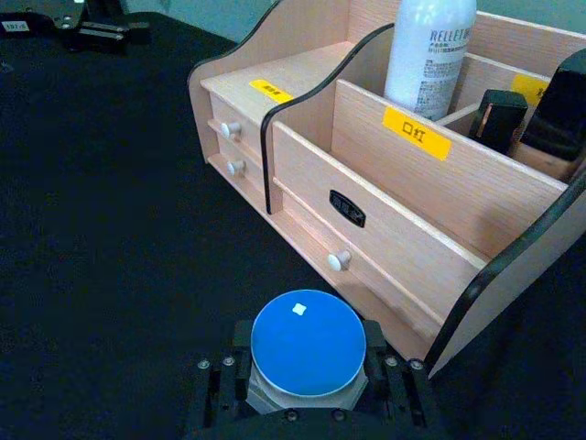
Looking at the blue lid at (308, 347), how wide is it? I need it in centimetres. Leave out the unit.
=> 4.6
